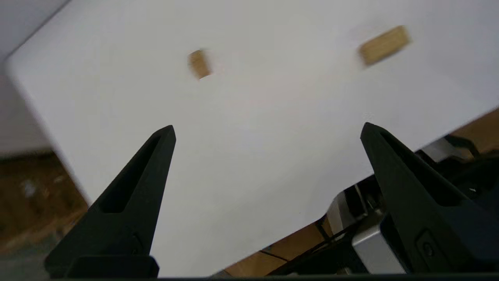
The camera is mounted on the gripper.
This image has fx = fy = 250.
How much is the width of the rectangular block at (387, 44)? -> Around 32 millimeters across.
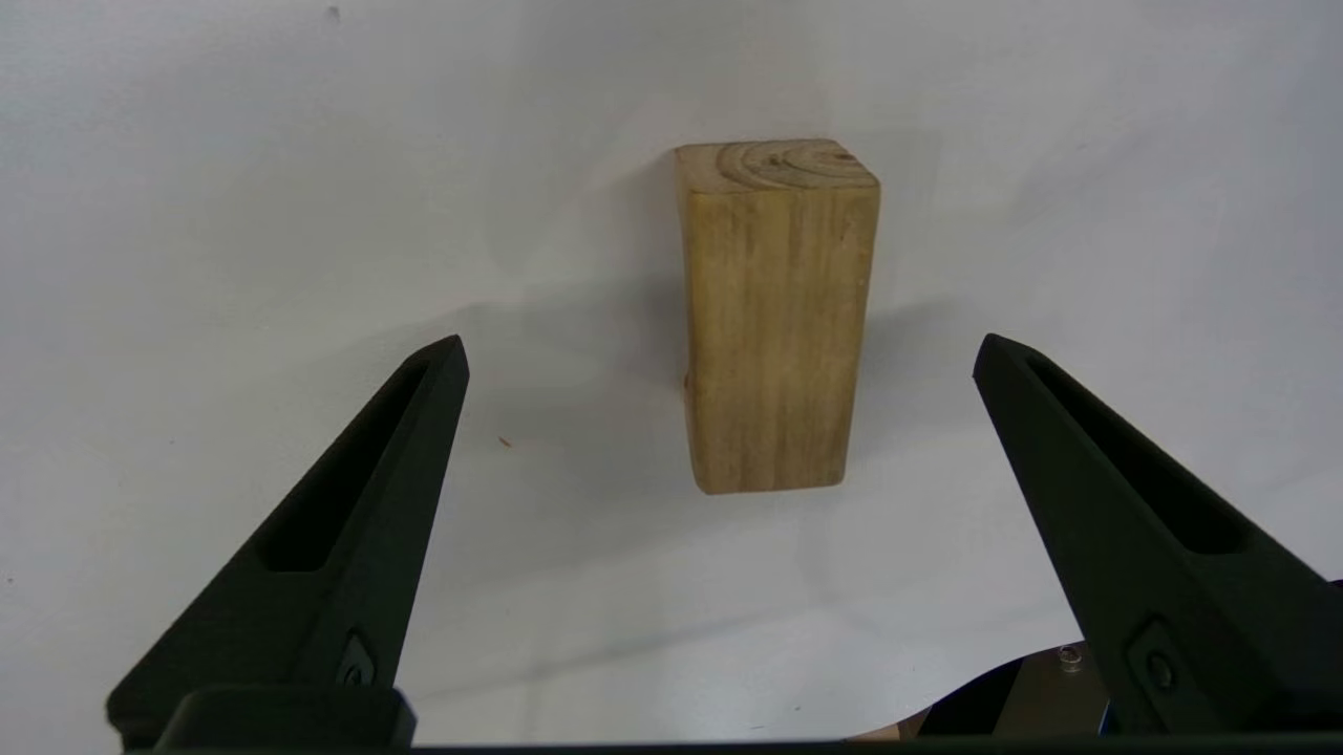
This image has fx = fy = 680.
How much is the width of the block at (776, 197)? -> Around 28 millimeters across.
